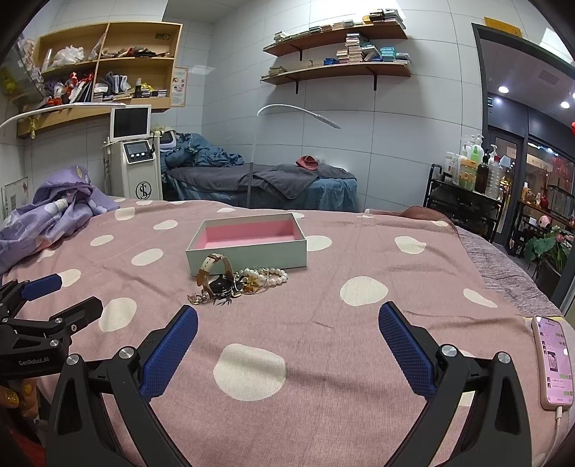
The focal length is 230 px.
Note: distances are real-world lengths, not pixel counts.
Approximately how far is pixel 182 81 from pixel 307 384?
10.919 ft

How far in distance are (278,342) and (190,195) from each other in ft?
5.401

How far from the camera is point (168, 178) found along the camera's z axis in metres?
1.839

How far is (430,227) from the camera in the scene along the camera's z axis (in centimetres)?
48.1

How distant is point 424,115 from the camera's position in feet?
3.492

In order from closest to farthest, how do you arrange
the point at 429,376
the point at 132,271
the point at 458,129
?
the point at 429,376 < the point at 132,271 < the point at 458,129

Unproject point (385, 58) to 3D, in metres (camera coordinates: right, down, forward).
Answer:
(0.587, -1.068, 0.962)

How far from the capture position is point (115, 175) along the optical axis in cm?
123.4

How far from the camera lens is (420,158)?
1174mm

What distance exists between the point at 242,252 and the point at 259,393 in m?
0.230

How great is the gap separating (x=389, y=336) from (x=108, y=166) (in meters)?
1.877

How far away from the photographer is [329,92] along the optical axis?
4.758 feet

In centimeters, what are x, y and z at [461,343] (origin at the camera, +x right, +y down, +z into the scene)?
(19.7, 12.2, 17.5)

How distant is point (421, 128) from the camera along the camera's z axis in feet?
3.637

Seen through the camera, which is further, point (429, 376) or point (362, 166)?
point (362, 166)

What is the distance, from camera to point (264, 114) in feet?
6.307

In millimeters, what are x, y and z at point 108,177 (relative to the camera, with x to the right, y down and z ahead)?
(-1347, -434, 1267)

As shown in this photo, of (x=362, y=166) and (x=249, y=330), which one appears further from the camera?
(x=362, y=166)

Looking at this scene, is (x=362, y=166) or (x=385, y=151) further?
(x=362, y=166)

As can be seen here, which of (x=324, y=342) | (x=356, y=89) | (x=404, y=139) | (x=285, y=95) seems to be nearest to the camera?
(x=324, y=342)

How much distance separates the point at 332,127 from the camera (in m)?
1.533

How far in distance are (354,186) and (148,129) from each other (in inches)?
64.14

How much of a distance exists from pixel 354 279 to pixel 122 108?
74.06 inches
